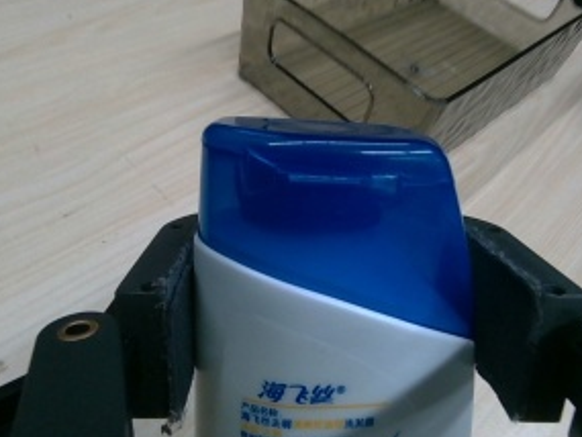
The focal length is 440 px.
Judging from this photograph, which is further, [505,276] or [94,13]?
[94,13]

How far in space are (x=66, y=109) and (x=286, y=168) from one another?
0.832 ft

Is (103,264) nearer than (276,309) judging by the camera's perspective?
No

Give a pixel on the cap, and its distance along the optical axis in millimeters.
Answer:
[331,221], 75 millimeters

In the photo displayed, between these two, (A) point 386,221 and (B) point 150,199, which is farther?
(B) point 150,199

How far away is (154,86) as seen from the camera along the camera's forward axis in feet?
0.990

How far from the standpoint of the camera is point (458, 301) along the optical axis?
0.081 m

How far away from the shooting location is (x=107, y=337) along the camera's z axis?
0.209 ft

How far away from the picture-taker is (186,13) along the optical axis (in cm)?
36.1

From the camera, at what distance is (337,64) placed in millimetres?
251

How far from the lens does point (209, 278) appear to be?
0.262 feet

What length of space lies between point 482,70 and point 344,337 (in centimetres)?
37.5

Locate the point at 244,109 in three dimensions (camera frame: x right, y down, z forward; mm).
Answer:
(-32, -75, 304)

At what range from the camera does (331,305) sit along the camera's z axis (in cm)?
7.4

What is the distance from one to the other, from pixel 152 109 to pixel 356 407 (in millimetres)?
257

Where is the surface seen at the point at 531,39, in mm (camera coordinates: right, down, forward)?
(220, -163, 402)

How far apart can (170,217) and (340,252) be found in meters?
0.181

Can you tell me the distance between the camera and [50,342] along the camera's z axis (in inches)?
2.46
